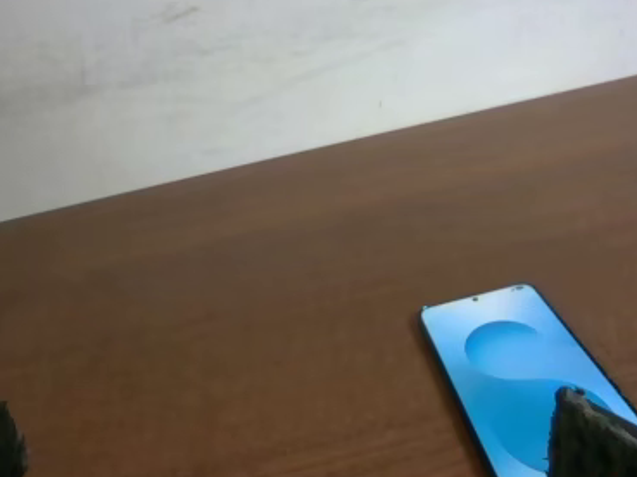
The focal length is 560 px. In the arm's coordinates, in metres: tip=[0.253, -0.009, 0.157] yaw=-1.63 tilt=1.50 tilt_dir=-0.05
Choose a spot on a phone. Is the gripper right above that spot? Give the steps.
Phone: at (511, 353)
Spot straight below the gripper: below the image
Gap right in the image ≈ 0.095 m
Gap up in the image ≈ 0.167 m
Image right, in the arm's axes = (cos(yaw), sin(yaw)) = (cos(-1.63), sin(-1.63)) = (-0.059, -0.998)
Image up, in the arm's axes = (-sin(yaw), cos(yaw)) = (0.998, -0.059)
Move = gap right * image right + gap up * image up = 0.095 * (-0.059, -0.998) + 0.167 * (0.998, -0.059) = (0.161, -0.105) m
Goal = tip + move = (0.253, -0.009) + (0.161, -0.105) = (0.414, -0.114) m
Length of the move = sqrt(0.161^2 + (-0.105)^2) = 0.192 m
Lined up (within 0.02 m)? 0.192 >= 0.02, so no
